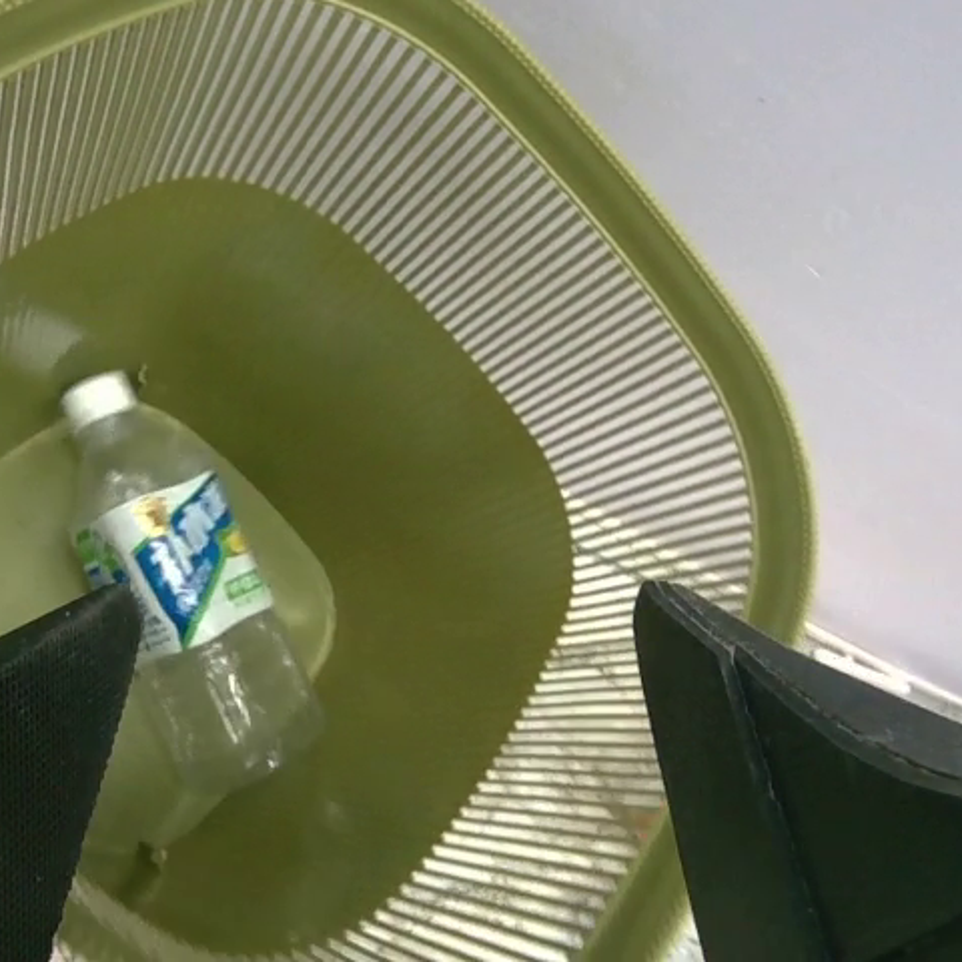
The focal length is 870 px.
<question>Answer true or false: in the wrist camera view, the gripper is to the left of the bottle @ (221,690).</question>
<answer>false</answer>
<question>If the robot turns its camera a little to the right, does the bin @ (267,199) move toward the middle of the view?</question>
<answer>no</answer>
